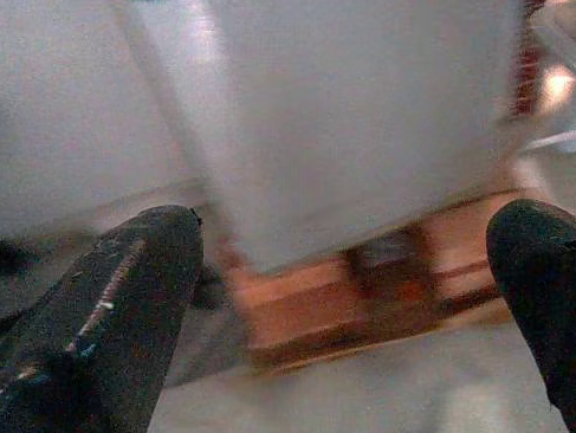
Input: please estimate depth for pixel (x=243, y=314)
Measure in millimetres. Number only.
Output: 934
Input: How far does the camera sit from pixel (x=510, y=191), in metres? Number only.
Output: 0.846
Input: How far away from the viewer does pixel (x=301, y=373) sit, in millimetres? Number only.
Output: 897
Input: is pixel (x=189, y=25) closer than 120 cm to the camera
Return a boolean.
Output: True
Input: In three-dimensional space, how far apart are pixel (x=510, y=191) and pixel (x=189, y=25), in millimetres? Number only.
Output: 624
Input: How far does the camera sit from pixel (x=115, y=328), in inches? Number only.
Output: 2.6
